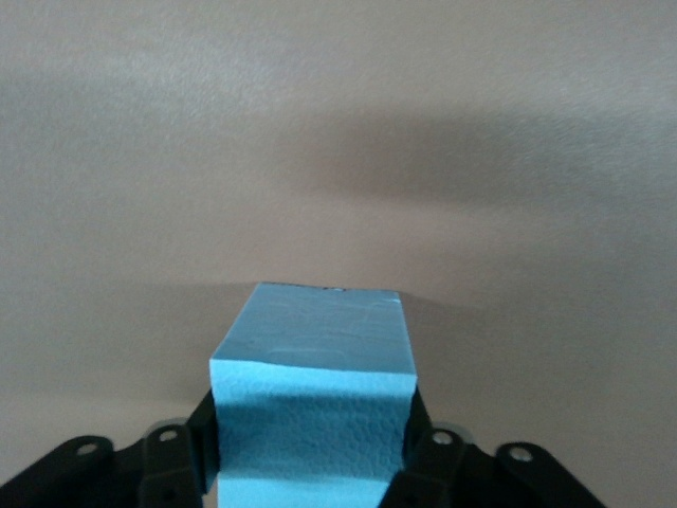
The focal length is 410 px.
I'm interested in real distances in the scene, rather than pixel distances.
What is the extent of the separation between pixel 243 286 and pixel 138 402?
0.265 ft

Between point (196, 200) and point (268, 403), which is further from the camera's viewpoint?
point (196, 200)

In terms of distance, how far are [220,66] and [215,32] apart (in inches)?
0.44

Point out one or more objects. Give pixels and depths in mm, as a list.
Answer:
- block (311, 349): 129 mm

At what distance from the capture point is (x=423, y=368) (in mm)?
181

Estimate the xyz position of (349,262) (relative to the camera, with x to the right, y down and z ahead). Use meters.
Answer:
(0.003, 0.002, 0.168)

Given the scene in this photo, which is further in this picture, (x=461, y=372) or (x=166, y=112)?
(x=461, y=372)

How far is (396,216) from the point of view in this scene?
0.530ft

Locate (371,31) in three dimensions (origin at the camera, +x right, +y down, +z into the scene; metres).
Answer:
(0.010, -0.079, 0.142)

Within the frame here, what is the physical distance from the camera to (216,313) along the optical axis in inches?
6.95

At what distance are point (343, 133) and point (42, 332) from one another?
15.9 centimetres

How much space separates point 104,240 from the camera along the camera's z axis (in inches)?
6.63

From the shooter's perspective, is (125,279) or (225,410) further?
(125,279)

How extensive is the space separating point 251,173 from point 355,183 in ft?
0.133

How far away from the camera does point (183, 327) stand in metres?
0.179

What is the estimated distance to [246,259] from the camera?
16.9 cm

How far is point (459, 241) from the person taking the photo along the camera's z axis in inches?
6.45

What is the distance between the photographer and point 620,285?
16.7 cm
